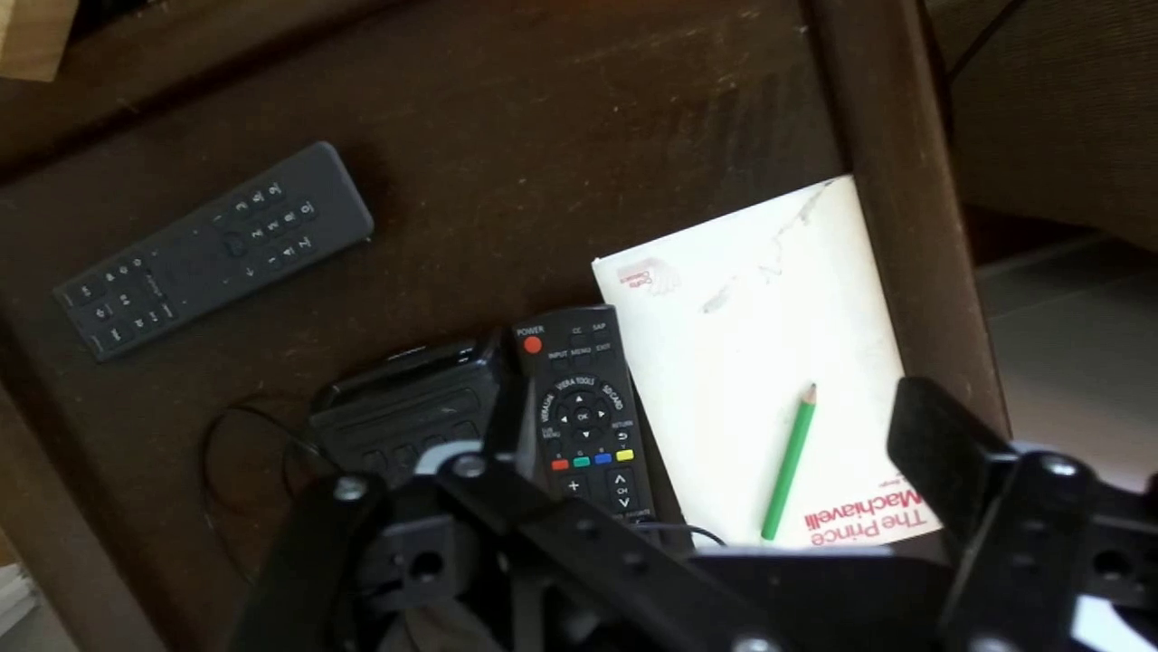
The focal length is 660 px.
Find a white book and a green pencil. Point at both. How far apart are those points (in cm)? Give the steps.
White book: at (743, 317), depth ~ 31.7 cm
Green pencil: at (790, 462), depth ~ 32.8 cm
Offset across the image ~ 7.6 cm
Depth offset = 32.8 - 31.7 = 1.1 cm
Total distance = sqrt(offset across the image**2 + depth offset**2) = sqrt(7.6**2 + 1.1**2) = 7.7 cm
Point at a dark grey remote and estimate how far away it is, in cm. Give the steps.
Pixel: (217, 254)
Edges: (192, 214), (237, 299)
Apparent size = sqrt((237 - 192)**2 + (299 - 214)**2) = 96 px
True size ~ 4.3 cm
Distance = focal length * true size / apparent size = 660 * 4.3 / 96 = 29.6 cm
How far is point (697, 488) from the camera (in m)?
0.339
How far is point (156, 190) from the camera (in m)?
0.325
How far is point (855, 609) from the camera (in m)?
0.085
